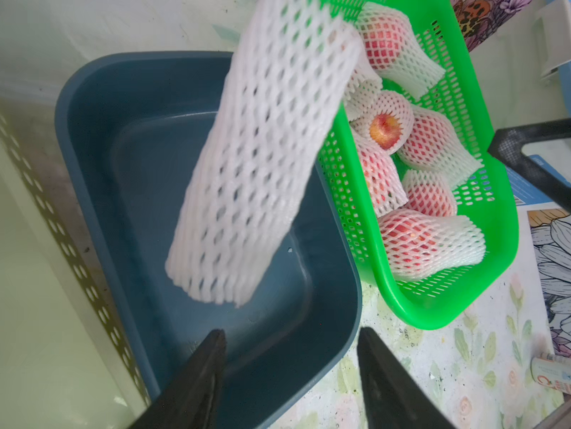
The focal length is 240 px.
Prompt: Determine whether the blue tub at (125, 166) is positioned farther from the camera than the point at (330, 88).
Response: Yep

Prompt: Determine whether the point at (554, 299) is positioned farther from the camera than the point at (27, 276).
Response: Yep

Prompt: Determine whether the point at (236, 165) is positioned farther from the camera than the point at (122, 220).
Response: Nope

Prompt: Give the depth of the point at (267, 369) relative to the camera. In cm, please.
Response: 20 cm

